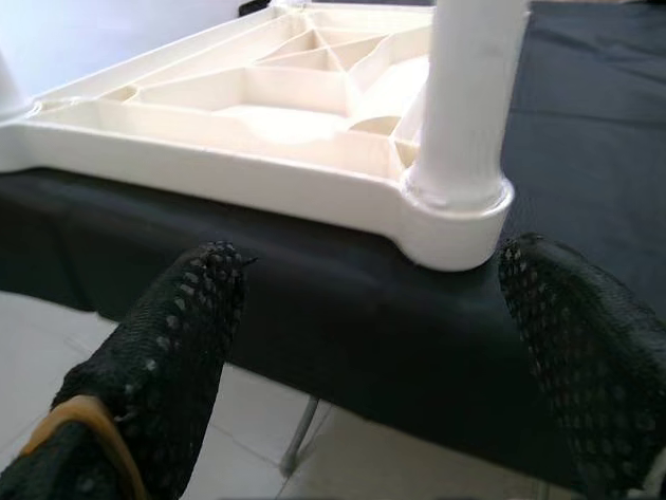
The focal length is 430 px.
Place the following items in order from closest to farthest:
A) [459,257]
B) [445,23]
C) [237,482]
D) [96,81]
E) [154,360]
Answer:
[154,360], [445,23], [459,257], [96,81], [237,482]

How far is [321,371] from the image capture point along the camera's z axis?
24.9 cm

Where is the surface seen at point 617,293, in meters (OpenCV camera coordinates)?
(0.045, 0.007, 0.068)

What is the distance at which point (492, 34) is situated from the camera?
16.5 centimetres

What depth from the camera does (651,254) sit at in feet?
0.756

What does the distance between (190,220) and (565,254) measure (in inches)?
8.71

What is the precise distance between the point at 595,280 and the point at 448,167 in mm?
138

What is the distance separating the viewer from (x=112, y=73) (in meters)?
0.377

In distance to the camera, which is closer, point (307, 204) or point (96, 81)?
point (307, 204)

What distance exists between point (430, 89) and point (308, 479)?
801mm

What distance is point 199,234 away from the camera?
252 millimetres

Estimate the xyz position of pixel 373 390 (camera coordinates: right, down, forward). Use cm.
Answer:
(2.3, 7.8, 24.1)

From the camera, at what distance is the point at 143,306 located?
0.069 m

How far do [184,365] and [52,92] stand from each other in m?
0.348

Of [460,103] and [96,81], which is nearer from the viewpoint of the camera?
[460,103]

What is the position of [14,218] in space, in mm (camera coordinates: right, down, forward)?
(-219, -22, 297)

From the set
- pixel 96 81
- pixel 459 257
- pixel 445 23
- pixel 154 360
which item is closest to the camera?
pixel 154 360

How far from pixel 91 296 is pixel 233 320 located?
265 millimetres

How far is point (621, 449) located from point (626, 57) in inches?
25.57

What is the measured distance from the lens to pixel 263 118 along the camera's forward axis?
37.2cm

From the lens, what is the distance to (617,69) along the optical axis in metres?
0.509

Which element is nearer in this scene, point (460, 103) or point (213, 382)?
point (213, 382)

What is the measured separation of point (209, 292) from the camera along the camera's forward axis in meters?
0.082
